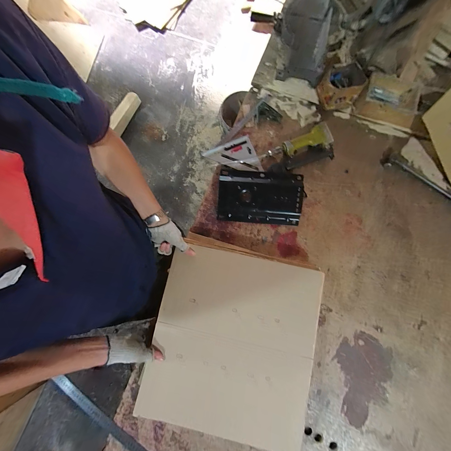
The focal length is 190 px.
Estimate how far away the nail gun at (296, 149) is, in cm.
65.5
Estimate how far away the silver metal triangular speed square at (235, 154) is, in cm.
67.5
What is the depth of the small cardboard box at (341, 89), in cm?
68.2
